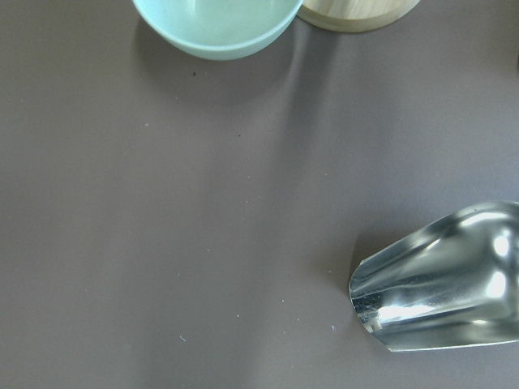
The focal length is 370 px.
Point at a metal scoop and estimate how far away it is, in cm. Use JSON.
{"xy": [438, 284], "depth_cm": 28.4}
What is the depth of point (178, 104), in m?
0.317
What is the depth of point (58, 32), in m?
0.326
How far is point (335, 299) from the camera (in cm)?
30.0
